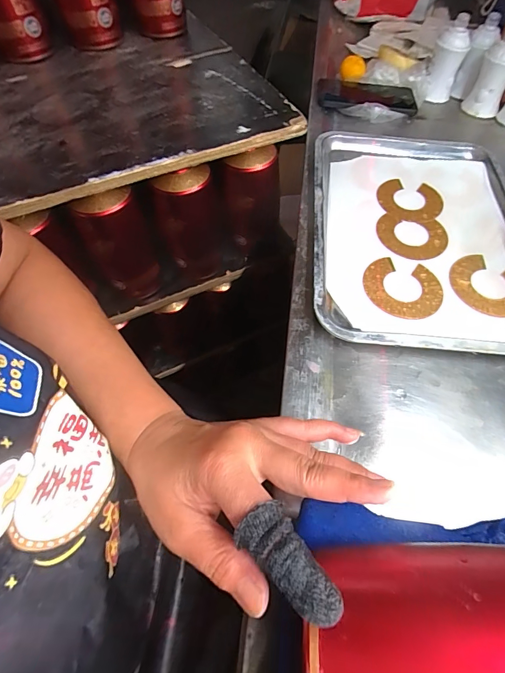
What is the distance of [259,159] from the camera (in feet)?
1.483

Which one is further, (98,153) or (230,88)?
(230,88)

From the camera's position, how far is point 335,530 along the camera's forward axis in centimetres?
23.6

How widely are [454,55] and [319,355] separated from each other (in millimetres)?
586

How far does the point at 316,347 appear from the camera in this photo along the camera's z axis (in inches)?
13.69

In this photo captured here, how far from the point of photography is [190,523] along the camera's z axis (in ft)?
0.716

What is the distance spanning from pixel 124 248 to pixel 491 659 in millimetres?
496

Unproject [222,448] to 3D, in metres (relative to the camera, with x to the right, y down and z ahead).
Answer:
(-0.016, 0.061, 0.220)

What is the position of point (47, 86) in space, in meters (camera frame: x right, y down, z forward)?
(-0.272, -0.339, 0.482)

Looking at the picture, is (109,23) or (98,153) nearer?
(98,153)

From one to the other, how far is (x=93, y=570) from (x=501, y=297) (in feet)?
1.386

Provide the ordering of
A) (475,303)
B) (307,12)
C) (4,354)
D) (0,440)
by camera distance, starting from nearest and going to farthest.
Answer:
1. (0,440)
2. (4,354)
3. (475,303)
4. (307,12)

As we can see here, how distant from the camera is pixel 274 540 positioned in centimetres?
19.2

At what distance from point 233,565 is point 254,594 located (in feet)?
0.054

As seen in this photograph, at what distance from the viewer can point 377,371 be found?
34.1cm

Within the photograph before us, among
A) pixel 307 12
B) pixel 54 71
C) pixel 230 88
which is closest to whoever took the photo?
pixel 230 88

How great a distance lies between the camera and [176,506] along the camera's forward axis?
8.72 inches

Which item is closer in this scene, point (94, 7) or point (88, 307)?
point (88, 307)

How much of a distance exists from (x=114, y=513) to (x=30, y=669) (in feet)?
0.245

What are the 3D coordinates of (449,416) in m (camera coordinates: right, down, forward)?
(0.174, 0.066, 0.321)

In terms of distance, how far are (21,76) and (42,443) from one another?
0.554m

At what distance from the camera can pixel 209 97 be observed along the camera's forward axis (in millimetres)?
447

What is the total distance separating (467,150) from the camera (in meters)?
0.492
